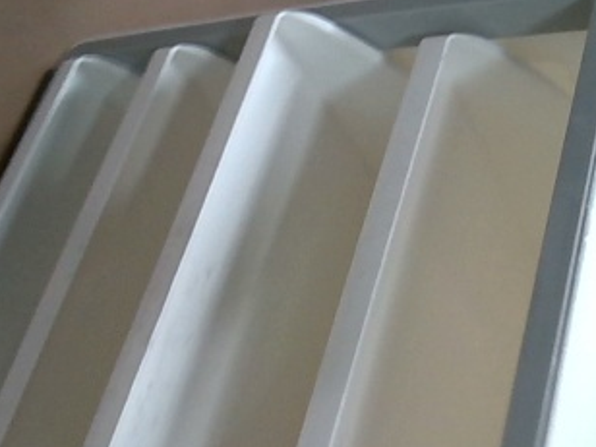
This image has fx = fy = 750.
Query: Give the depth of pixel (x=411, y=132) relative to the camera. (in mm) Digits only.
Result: 272
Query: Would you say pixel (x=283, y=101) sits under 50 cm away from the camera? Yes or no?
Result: yes
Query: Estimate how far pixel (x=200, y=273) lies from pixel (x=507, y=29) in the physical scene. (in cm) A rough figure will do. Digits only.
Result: 15
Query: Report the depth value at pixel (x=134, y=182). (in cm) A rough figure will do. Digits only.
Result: 34
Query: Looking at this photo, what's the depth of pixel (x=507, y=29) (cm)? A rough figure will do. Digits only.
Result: 29
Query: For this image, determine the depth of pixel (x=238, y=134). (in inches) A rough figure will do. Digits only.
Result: 12
